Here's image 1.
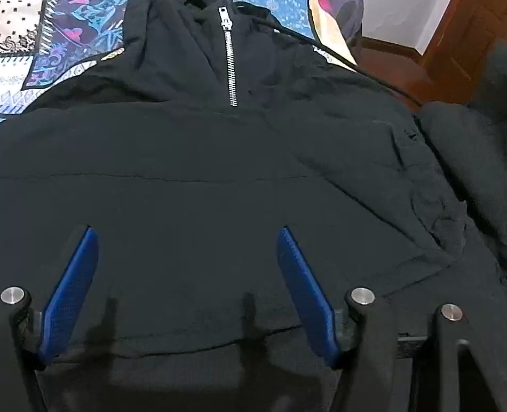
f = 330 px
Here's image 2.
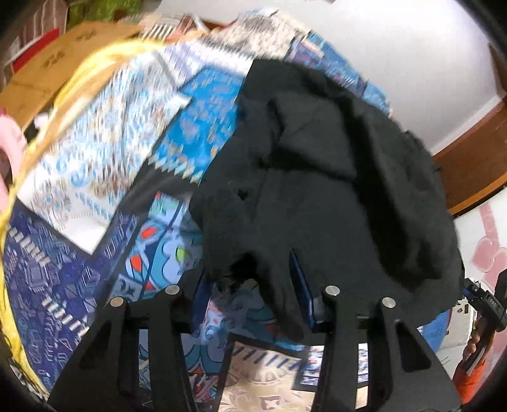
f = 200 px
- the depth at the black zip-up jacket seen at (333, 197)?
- 20.4 centimetres
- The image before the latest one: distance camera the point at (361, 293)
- 8.5 centimetres
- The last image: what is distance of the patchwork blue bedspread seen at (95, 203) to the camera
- 14.8 centimetres
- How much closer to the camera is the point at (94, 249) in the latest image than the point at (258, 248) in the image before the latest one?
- 7.8 centimetres
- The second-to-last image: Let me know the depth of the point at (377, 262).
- 20.7 centimetres
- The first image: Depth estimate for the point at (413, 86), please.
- 168.0 centimetres
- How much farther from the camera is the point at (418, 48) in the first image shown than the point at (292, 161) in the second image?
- 165.9 centimetres
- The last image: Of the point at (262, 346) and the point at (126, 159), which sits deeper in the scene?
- the point at (126, 159)
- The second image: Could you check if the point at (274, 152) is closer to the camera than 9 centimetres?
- no
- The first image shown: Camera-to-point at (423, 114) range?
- 32.6 centimetres
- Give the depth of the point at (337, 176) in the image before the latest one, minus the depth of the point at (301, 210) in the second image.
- 6.9 centimetres
